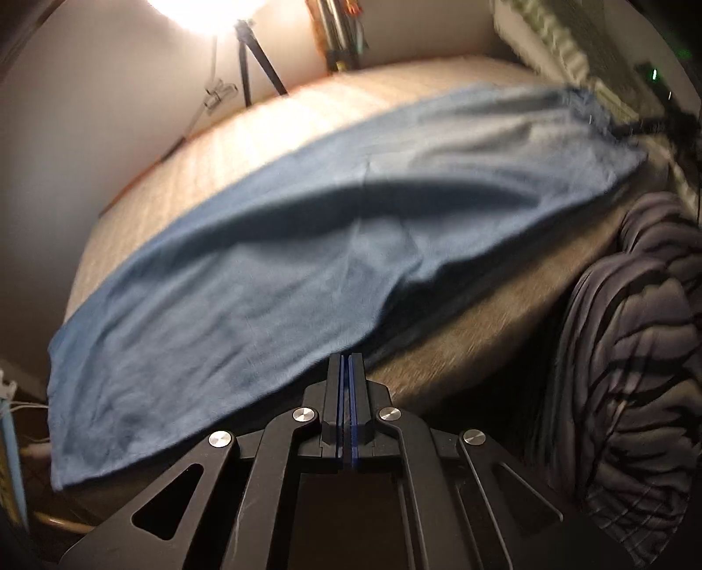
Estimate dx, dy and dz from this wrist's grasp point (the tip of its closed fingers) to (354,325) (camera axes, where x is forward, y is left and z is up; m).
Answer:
(0.018, -0.004, 0.017)

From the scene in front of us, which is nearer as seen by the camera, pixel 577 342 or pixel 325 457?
pixel 325 457

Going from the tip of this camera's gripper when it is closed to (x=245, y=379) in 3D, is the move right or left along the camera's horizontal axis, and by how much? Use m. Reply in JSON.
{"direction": "left", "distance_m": 0.061}

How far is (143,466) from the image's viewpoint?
0.425 feet

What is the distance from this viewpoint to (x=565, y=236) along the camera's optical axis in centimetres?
14.9

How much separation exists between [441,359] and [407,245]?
0.230 ft

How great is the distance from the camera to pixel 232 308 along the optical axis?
0.179 meters

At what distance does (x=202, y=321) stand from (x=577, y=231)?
0.964 feet

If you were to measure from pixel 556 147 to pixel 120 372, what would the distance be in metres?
0.480

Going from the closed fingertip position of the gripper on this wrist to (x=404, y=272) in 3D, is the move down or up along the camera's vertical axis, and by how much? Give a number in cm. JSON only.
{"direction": "up", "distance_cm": 4.6}

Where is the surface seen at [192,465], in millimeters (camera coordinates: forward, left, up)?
(53, 40, -45)

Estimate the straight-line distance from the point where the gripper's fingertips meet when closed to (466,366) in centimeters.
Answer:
6.5

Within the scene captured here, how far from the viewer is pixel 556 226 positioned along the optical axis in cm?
15.3

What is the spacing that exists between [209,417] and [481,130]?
0.338 m

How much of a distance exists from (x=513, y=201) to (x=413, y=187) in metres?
0.076

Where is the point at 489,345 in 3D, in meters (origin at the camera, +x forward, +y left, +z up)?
(0.134, -0.079, -0.029)

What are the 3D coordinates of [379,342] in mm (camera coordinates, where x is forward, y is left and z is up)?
(145, -18, -27)

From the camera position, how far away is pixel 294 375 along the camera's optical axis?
14.3 centimetres

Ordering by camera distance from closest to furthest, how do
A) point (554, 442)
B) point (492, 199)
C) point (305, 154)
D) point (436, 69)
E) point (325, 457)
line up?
point (325, 457) < point (554, 442) < point (492, 199) < point (305, 154) < point (436, 69)

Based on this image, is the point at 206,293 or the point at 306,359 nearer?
the point at 306,359

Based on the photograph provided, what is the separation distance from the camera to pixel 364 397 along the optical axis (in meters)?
0.086

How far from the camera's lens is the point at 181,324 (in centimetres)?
18.8

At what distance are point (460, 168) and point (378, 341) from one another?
14.8cm

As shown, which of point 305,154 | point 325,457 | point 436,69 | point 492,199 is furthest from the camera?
point 436,69

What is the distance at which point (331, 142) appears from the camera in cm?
25.4

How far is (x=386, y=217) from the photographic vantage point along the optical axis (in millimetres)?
172
